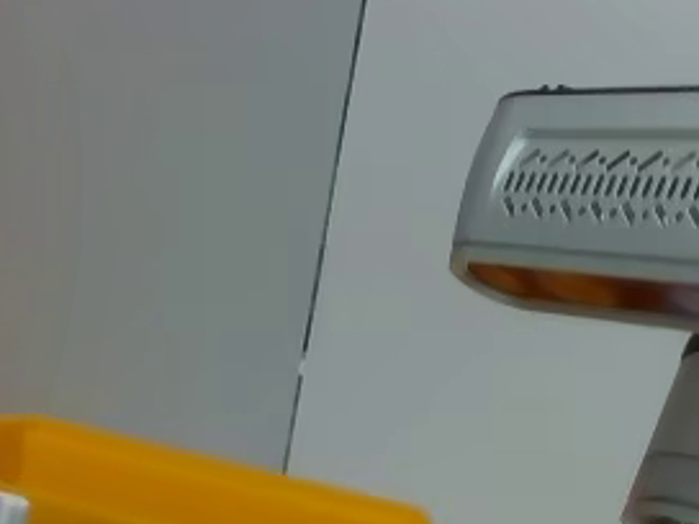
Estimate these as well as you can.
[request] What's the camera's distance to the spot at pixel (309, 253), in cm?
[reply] 94.1 centimetres.
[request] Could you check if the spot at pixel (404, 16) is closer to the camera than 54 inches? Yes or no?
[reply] Yes.
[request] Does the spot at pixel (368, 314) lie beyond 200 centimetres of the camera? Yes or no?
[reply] No.
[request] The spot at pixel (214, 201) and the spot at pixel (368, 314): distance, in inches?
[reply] 6.1 inches.
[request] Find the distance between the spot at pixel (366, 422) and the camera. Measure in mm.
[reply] 940 millimetres.
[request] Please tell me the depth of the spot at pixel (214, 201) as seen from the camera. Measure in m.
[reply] 0.824 metres.
